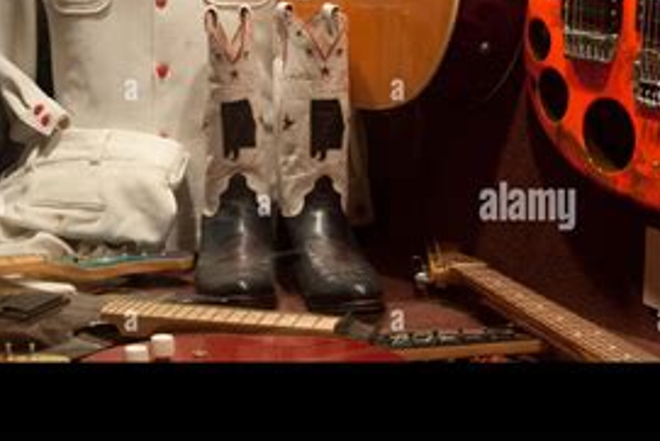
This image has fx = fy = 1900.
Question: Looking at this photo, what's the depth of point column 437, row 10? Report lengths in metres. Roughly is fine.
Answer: 2.26m

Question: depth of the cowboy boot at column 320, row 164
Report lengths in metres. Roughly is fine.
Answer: 2.29m

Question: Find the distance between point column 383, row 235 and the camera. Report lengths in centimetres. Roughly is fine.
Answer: 233cm

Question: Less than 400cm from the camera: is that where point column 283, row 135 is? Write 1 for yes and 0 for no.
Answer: 1

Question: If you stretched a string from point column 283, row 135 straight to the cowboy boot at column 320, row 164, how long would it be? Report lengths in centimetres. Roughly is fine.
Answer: 6cm

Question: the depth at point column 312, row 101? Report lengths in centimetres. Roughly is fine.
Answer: 228cm

